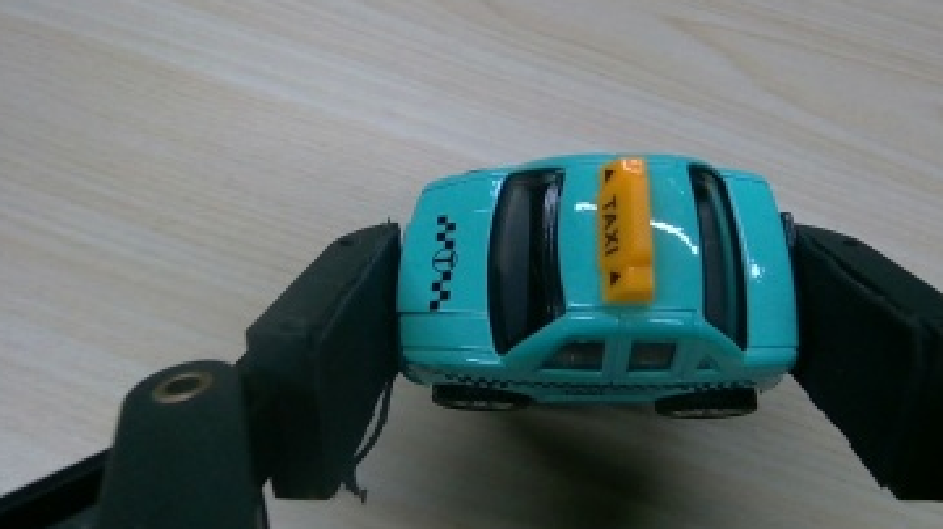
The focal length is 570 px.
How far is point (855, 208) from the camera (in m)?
0.15
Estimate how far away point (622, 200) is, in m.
0.07
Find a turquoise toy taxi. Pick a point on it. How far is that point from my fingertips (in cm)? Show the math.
Where the fingertips would meet: at (586, 255), depth ≈ 11.2 cm
Turquoise toy taxi: at (595, 289), depth ≈ 7.0 cm
Forward = object depth − fingertip depth = 7.0 − 11.2 = -4.2 cm
Right of the fingertips ≈ -0.2 cm
Down from the fingertips ≈ 0.2 cm
Distance = √(forward² + right² + down²) = √((-4.2)² + (-0.2)² + 0.2²) = 4.2 cm
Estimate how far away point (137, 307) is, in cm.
12.9
